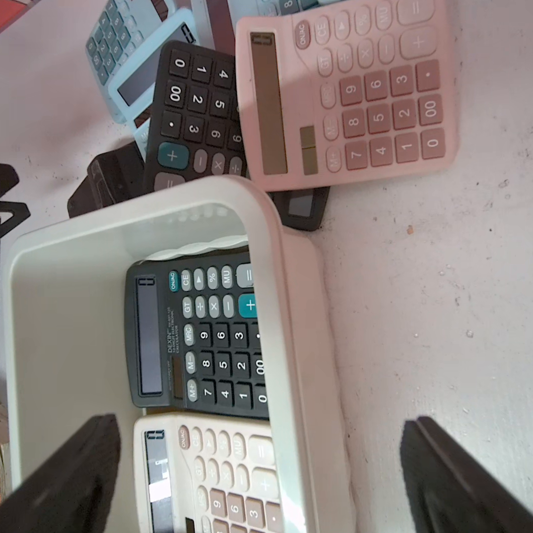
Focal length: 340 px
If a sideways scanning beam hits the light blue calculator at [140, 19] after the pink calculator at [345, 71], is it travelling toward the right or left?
left
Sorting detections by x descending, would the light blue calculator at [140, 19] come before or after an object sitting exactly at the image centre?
after
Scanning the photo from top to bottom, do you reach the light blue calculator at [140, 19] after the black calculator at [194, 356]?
no
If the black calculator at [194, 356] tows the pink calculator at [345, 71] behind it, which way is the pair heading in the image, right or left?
left
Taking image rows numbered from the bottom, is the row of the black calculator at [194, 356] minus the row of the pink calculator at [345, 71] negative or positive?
negative
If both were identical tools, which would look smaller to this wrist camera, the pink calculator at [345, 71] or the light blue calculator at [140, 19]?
the light blue calculator
